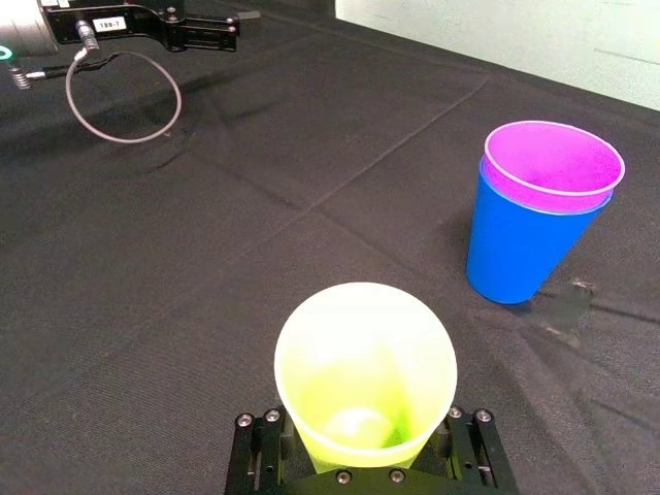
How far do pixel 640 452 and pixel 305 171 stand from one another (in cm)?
28.6

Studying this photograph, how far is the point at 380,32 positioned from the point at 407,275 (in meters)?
0.454

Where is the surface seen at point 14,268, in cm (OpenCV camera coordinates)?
(-22.4, 1.0, 28.2)

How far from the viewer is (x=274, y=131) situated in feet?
1.311

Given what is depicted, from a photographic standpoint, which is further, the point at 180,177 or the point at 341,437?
the point at 180,177

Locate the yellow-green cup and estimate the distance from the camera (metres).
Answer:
(366,376), 0.176 metres

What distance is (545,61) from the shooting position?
0.697m

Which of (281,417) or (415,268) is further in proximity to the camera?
(415,268)

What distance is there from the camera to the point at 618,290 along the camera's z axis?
0.256 meters

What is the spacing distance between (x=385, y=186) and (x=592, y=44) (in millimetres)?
548

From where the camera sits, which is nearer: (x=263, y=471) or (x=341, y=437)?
(x=263, y=471)

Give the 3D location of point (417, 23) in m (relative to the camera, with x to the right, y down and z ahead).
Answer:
(0.171, -0.475, 0.829)

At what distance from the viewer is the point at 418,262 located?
276 mm

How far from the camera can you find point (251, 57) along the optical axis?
0.528m

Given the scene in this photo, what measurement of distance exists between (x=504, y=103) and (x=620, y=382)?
0.311 metres

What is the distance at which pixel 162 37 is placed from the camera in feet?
1.020

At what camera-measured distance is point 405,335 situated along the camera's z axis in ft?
0.528

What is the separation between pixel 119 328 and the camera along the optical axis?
24.6 cm
